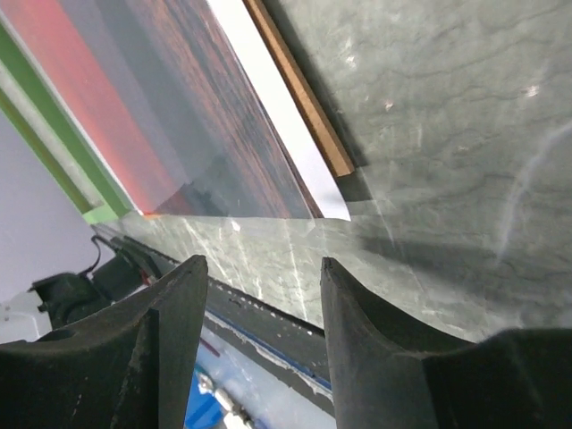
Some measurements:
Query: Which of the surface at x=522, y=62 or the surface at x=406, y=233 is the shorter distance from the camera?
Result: surface at x=522, y=62
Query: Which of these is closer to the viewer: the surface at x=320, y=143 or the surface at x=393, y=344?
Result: surface at x=393, y=344
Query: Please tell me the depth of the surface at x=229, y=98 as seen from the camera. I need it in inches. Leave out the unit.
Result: 5.7
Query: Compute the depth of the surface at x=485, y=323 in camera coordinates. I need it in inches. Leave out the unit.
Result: 5.0
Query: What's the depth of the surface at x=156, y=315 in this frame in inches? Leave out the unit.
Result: 3.4
